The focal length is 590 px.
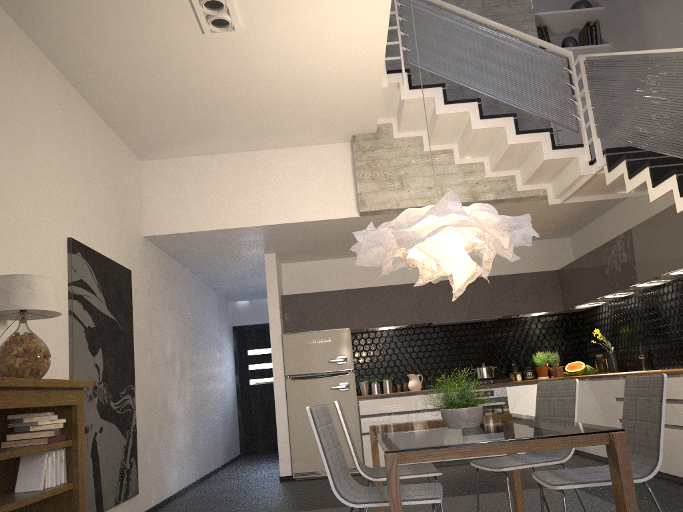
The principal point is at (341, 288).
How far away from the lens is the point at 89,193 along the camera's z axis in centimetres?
483

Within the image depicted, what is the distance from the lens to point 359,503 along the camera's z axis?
2710 millimetres

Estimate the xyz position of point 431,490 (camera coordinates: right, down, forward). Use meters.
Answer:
(0.44, 1.00, 2.91)

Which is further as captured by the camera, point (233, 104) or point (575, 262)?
point (575, 262)

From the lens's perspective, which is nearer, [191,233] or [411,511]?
[411,511]

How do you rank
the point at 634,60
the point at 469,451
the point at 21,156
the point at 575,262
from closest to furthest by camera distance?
the point at 469,451 → the point at 21,156 → the point at 634,60 → the point at 575,262

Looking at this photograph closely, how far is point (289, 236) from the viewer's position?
260 inches

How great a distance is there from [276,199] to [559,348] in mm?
4228

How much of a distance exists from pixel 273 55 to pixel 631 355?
4935mm

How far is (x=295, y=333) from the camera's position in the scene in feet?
23.2

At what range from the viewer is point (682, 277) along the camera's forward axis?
543cm

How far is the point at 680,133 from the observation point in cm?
372

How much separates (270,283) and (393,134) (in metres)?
2.39

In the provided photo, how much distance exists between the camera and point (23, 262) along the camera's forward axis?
3.71 meters

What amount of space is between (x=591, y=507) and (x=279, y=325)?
4.08 meters

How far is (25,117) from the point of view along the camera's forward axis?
389cm

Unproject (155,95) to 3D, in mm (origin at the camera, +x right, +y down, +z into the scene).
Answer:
(-1562, -1616, 4948)

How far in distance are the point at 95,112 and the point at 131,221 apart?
109cm

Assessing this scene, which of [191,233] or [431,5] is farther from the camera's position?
[191,233]

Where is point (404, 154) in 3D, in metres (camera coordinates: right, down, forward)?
(0.64, -1.37, 6.02)

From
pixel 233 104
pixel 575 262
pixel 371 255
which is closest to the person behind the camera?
pixel 371 255

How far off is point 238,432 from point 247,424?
0.22 m

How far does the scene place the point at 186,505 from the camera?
588 centimetres
